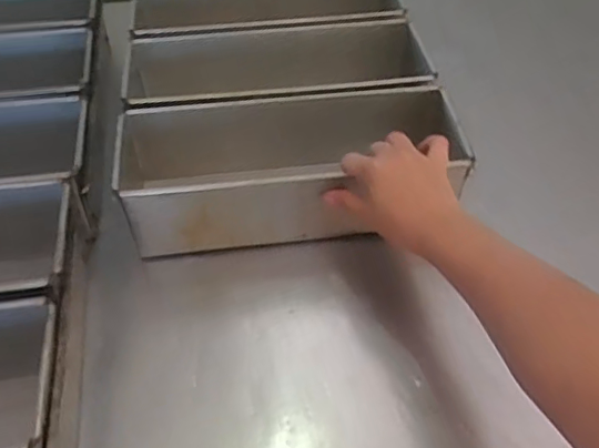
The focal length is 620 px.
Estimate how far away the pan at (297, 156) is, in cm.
60.1
